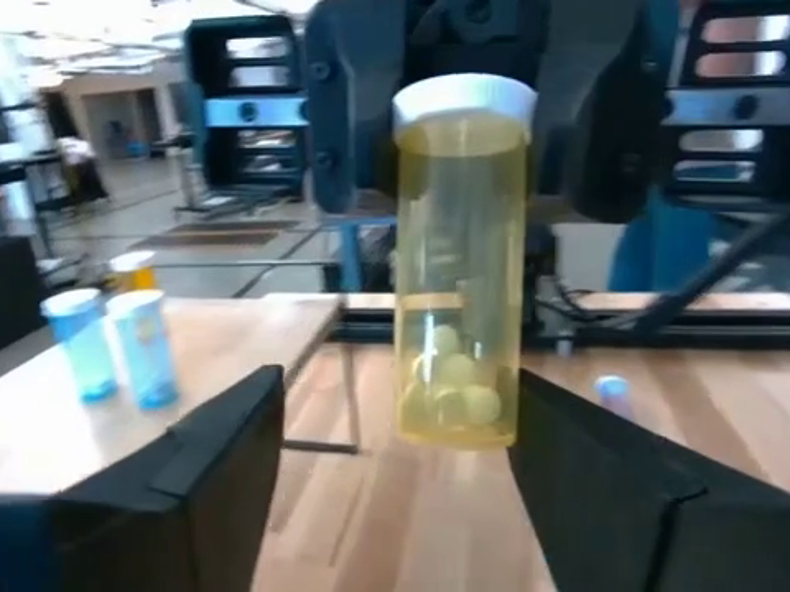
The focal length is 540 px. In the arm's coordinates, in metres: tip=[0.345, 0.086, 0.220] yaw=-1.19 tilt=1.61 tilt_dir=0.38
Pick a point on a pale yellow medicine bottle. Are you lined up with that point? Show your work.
Pale yellow medicine bottle: pixel (463, 262)
Where the gripper would land if lowered vertically: (403, 393)
Offset right in the image ~ 0.013 m
Offset up in the image ~ 0.001 m
Image right, in the arm's axes = (cos(yaw), sin(yaw)) = (cos(-1.19), sin(-1.19)) = (0.372, -0.928)
Image up, in the arm's axes = (-sin(yaw), cos(yaw)) = (0.928, 0.372)
Move = offset right * image right + offset up * image up = 0.013 * (0.372, -0.928) + 0.001 * (0.928, 0.372) = (0.006, -0.012) m
Target = tip + move = (0.345, 0.086) + (0.006, -0.012) = (0.351, 0.074) m
Length of the move = sqrt(0.006**2 + (-0.012)**2) = 0.013 m
Lined up (within 0.02 m)? 0.013 < 0.02, so yes
